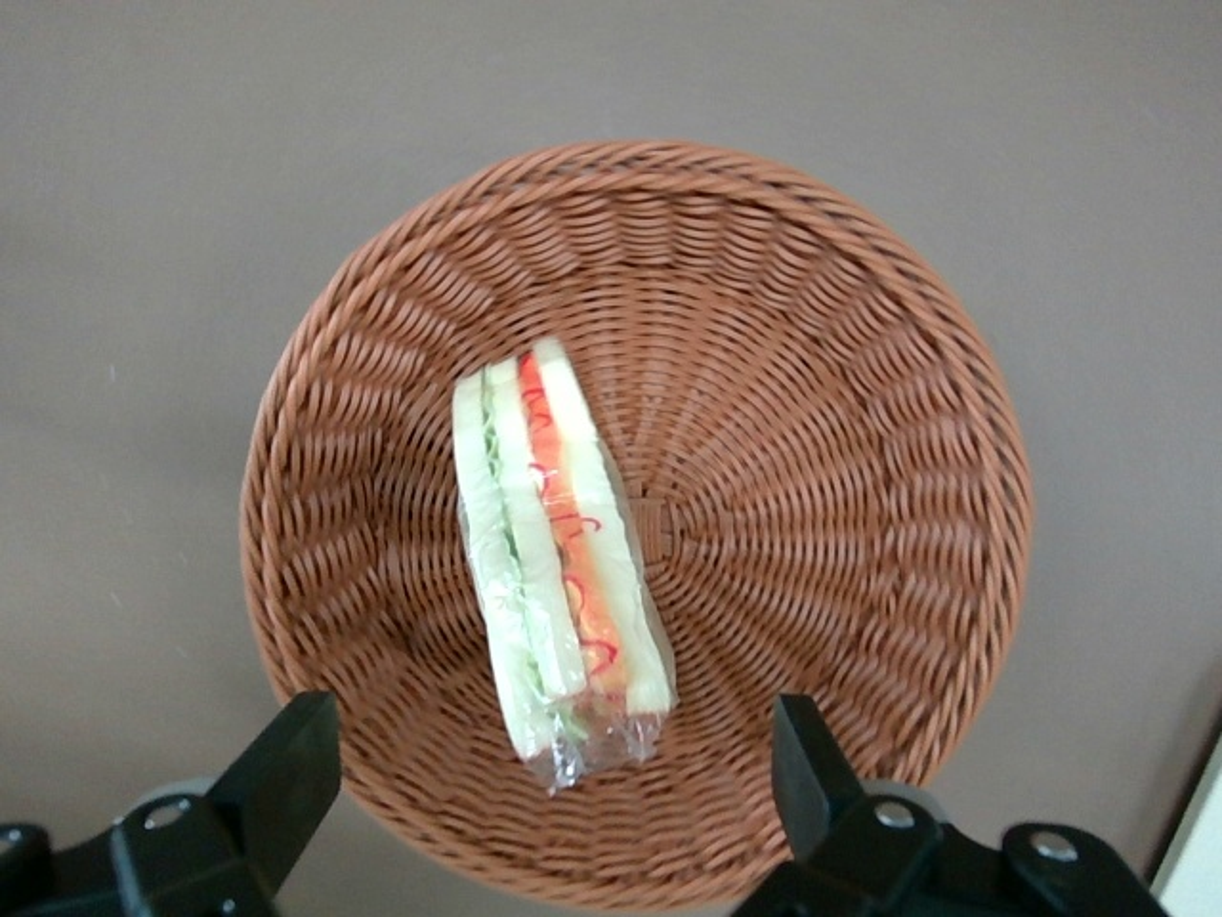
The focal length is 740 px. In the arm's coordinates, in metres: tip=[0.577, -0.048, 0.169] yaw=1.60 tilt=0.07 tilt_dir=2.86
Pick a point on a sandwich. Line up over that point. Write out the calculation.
Sandwich: pixel (554, 562)
Where the gripper would land: (571, 611)
Offset right in the image ≈ -0.006 m
Offset up in the image ≈ 0.013 m
Image right, in the arm's axes = (cos(yaw), sin(yaw)) = (cos(1.60), sin(1.60)) = (-0.029, 1.000)
Image up, in the arm's axes = (-sin(yaw), cos(yaw)) = (-1.000, -0.029)
Move = offset right · image right + offset up · image up = -0.006 · (-0.029, 1.000) + 0.013 · (-1.000, -0.029) = (-0.013, -0.006) m
Target = tip + move = (0.577, -0.048) + (-0.013, -0.006) = (0.564, -0.054) m
Distance to move = √((-0.013)² + (-0.006)²) = 0.014 m
Lined up to begin with (within 0.02 m)? 0.014 < 0.02, so yes
